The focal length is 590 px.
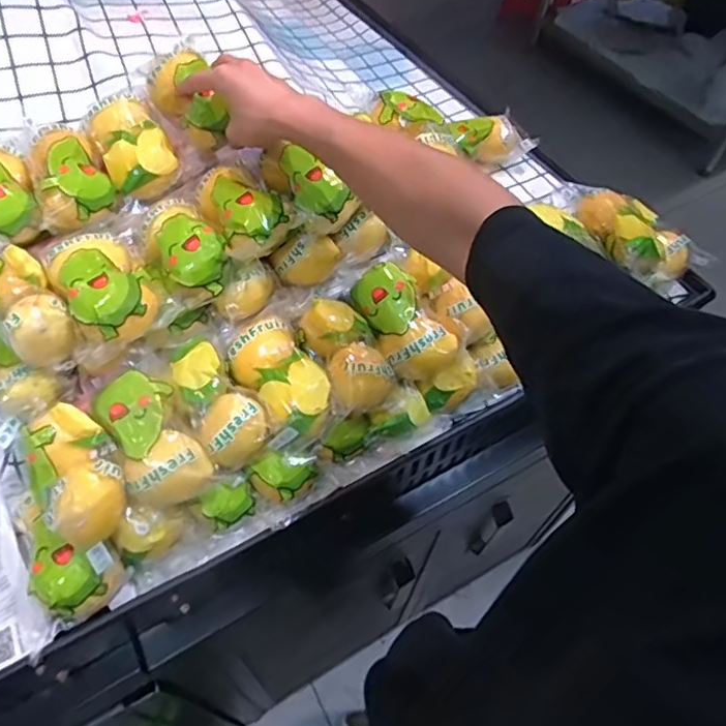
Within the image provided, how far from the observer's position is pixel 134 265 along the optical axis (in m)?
0.581

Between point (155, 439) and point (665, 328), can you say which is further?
point (155, 439)

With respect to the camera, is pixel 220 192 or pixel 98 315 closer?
pixel 98 315

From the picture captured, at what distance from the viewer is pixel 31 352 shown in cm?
49.6

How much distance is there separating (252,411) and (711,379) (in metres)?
0.373

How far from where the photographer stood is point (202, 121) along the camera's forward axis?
23.37 inches

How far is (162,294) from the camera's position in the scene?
0.547 metres

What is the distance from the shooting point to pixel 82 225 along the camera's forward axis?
57.4 cm

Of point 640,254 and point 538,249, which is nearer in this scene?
point 538,249

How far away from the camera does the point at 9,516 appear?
1.841ft

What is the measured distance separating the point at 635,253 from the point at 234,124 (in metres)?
0.451

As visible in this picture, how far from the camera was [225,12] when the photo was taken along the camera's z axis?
0.767 metres

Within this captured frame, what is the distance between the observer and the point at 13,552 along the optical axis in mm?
555

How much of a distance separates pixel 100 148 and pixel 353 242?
288mm

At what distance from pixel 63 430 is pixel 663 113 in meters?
2.649

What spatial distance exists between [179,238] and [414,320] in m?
0.244

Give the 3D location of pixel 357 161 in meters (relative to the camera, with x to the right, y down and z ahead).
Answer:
(-0.005, -0.164, 0.468)

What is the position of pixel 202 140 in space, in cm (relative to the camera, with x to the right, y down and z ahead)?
(-17.1, -23.7, 60.0)

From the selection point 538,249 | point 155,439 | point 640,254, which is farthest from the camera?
point 640,254

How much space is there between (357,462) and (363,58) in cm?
82.3

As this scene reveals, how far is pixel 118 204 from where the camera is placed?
23.30 inches

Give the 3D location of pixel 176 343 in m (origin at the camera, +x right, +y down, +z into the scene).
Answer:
(-0.184, -0.020, 0.572)

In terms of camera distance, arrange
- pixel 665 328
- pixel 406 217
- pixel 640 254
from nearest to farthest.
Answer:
1. pixel 665 328
2. pixel 406 217
3. pixel 640 254
